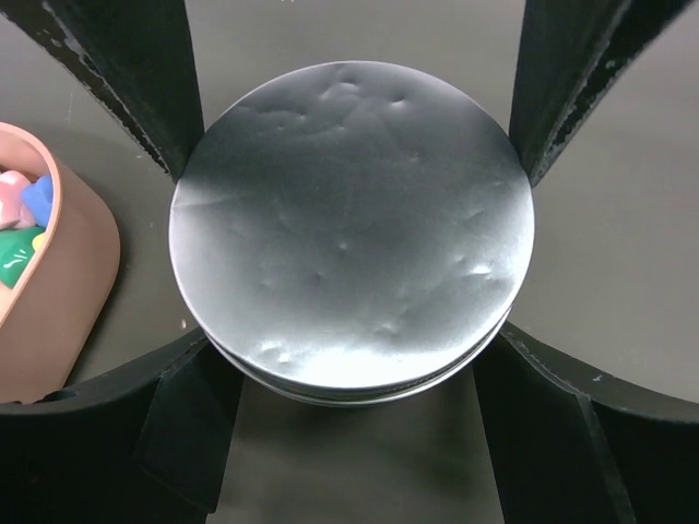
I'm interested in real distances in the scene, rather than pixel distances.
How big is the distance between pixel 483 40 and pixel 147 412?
8.09 inches

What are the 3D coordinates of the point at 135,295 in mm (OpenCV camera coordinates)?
(-83, 12, 160)

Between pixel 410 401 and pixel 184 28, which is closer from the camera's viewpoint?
pixel 184 28

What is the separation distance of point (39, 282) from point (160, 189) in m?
0.067

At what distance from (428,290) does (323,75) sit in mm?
61

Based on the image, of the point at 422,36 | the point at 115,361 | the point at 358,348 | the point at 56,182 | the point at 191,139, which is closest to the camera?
the point at 358,348

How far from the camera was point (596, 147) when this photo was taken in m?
0.176

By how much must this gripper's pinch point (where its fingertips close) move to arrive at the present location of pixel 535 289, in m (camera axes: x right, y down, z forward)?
(0.065, -0.009, 0.006)

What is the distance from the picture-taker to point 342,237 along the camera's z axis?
0.299ft

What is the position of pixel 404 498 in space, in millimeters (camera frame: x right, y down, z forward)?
(16, 74, 133)

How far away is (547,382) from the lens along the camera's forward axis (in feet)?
0.278

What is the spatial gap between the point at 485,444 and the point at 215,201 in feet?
0.369

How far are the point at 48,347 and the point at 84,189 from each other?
53 millimetres

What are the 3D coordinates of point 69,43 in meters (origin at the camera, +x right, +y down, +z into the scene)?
(-0.048, -0.037, 0.070)

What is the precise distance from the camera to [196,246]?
9.2cm

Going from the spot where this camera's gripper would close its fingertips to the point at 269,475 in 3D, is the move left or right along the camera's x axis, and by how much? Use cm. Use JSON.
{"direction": "left", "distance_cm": 2.9}

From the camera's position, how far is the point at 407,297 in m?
0.087

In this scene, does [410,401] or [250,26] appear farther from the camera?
[250,26]

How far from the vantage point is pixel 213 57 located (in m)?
0.202

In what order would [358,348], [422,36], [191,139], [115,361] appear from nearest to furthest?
1. [358,348]
2. [191,139]
3. [115,361]
4. [422,36]

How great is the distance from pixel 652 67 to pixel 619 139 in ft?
0.148

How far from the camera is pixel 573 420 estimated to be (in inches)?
2.94

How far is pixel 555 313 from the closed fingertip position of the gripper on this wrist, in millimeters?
71

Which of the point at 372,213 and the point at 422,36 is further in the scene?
the point at 422,36

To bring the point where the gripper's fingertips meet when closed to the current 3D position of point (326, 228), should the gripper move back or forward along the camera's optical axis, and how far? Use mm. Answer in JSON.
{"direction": "back", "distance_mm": 57}

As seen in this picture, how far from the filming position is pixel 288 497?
0.134 metres

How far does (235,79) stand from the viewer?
0.197m
